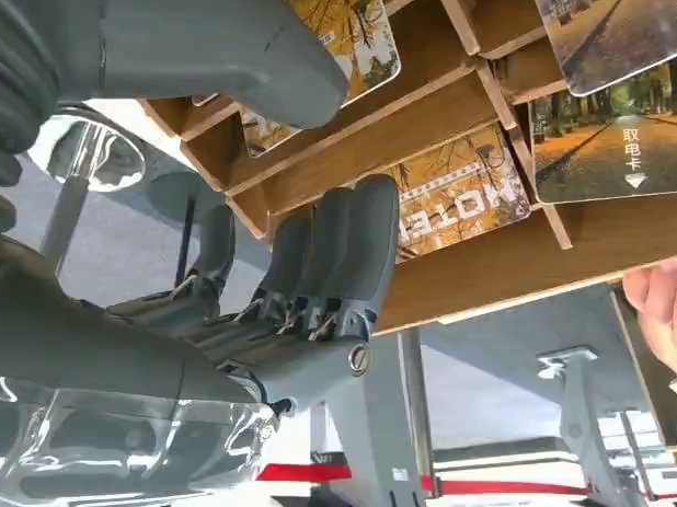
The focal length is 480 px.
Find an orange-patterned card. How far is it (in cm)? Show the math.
Position in the image: (461, 189)
Endpoints: (434, 149), (467, 238)
Apparent size = √((467 - 434)² + (238 - 149)²) = 95 px
True size ≈ 3.6 cm
Depth = focal length · true size / apparent size = 480 · 3.6 / 95 = 18.2 cm
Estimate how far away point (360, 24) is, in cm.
13.9
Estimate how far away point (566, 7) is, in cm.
12.6
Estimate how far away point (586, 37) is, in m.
0.12
